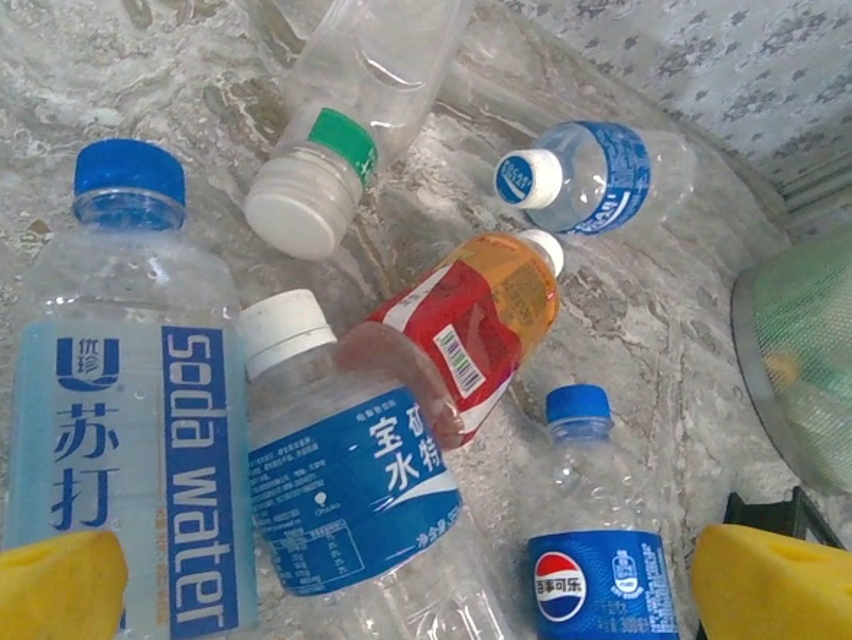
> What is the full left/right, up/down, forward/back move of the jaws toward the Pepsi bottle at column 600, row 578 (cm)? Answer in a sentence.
The move is 7.7 centimeters right, 10.5 centimeters down and 9.3 centimeters forward.
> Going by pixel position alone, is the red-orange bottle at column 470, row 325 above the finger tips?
Yes.
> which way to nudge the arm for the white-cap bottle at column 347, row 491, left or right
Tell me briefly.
Left for the white-cap bottle at column 347, row 491.
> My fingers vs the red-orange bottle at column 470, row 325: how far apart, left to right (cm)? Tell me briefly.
About 2.4 centimeters right.
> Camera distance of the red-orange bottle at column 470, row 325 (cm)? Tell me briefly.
That's 20.6 centimeters.
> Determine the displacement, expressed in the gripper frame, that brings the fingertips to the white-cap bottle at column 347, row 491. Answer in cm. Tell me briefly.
Move 1.6 centimeters left, 3.3 centimeters down and 5.6 centimeters forward.
